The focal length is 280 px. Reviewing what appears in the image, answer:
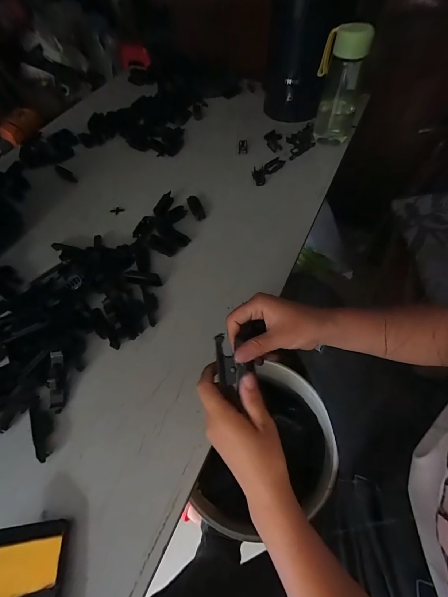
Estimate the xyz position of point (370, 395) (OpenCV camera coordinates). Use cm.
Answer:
(22.3, 14.8, 42.4)

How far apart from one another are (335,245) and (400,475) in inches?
33.10

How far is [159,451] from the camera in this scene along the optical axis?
1.106 ft

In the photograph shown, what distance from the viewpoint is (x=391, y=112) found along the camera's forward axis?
0.851m

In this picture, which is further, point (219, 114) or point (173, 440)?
point (219, 114)

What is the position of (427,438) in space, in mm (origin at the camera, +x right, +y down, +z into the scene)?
(247, 170, 338)

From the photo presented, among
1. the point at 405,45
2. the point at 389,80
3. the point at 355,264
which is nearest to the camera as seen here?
the point at 405,45

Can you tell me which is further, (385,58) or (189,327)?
(385,58)

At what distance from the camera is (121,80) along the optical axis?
35.73 inches

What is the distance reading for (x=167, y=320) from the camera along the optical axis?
42.0 cm

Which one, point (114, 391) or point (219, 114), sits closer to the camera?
point (114, 391)

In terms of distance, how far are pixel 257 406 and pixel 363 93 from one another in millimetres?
922

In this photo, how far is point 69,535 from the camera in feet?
0.972

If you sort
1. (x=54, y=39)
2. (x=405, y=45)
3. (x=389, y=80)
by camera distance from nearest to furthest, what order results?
(x=405, y=45)
(x=389, y=80)
(x=54, y=39)

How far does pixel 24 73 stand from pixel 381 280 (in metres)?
2.331

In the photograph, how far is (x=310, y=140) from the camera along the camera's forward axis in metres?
0.650

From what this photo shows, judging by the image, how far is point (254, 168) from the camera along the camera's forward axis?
59.8cm

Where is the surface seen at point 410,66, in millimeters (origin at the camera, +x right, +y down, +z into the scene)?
(481, -599, 718)

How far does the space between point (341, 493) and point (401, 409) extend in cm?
16.0

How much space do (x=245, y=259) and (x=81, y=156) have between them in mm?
529

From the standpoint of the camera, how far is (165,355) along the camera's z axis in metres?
0.394

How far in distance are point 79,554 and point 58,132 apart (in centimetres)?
90.4

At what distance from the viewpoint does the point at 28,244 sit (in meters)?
0.534
